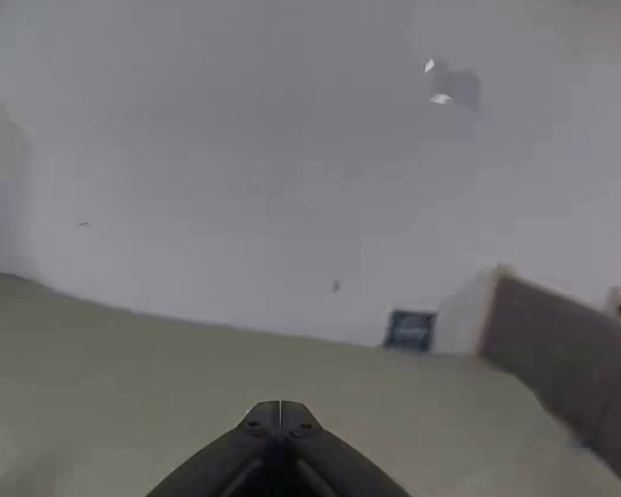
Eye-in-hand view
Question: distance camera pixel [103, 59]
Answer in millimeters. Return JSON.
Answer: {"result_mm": 1033}

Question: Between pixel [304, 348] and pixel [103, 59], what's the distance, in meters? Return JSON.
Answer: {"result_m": 1.323}

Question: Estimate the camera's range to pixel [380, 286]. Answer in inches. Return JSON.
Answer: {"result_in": 46.1}

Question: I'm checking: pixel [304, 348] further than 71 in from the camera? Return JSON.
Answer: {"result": false}

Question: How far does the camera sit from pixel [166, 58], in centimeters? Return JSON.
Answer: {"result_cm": 105.0}

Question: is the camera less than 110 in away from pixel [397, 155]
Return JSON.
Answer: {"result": true}

